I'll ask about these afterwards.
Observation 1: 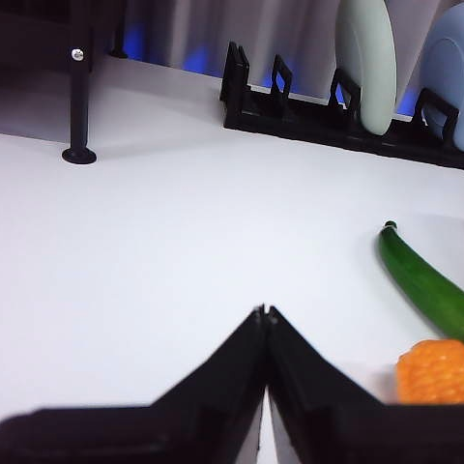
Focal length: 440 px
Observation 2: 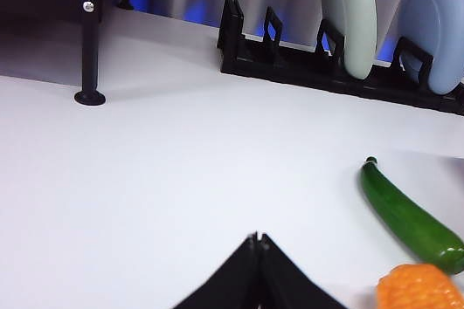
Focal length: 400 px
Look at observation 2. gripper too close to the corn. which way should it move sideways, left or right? Left
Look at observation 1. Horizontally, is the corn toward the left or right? Right
